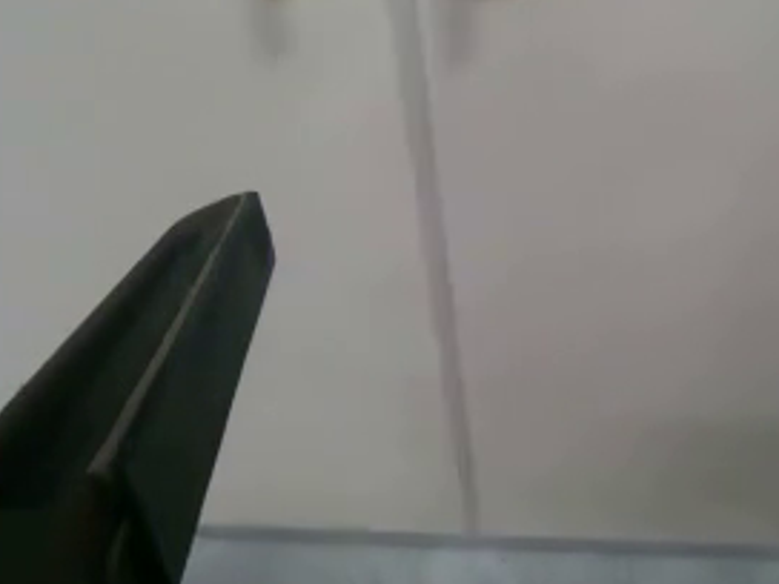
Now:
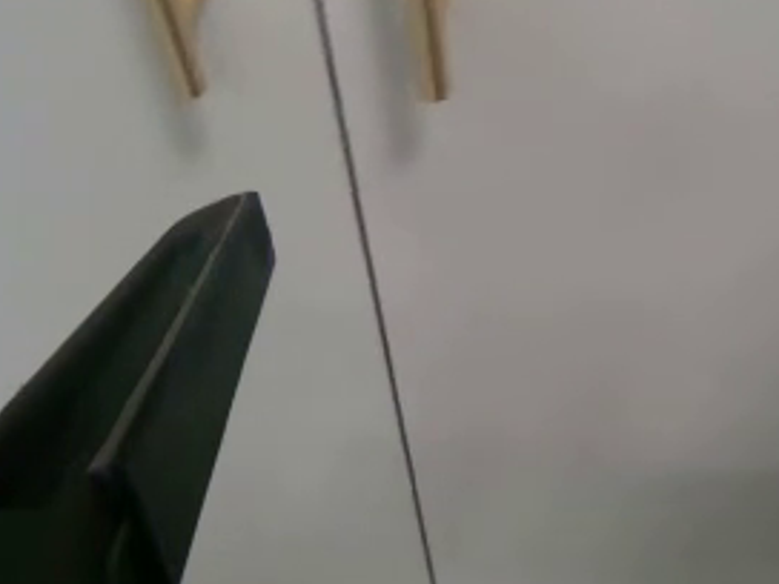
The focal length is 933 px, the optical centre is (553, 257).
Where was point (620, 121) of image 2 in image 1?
[647, 26]
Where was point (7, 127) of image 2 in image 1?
[126, 25]
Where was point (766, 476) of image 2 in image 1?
[773, 379]
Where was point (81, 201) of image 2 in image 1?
[183, 96]
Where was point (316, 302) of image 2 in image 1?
[378, 195]
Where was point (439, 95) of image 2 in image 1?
out of view
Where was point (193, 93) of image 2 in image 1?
out of view
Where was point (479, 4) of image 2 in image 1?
out of view
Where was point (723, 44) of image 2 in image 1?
out of view
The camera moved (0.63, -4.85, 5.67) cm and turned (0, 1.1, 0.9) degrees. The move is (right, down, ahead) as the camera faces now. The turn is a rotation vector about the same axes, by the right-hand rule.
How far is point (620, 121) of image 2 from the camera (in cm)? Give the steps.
Same point in image 1: (647, 26)
Lens distortion: small
Corrected for the turn = (647, 26) rotated by (0, -1.1, -0.9) degrees = (625, 25)
Shift in y = 25 − 121 = -96 px
Pixels from centre = 25 − 257 = -232 px
Depth = (focal length × move down − pixels from centre × move ahead) ÷ shift = (933 × (-4.85) − (-232) × 5.67) ÷ (-96) = (-4525.05 − (-1315.44)) ÷ (-96) = -3209.61 ÷ (-96) = 33.4 cm
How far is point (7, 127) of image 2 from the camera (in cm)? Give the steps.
Same point in image 1: (126, 25)
Lens distortion: too large to triangulate
Depth by eye ≈ 33.3 cm
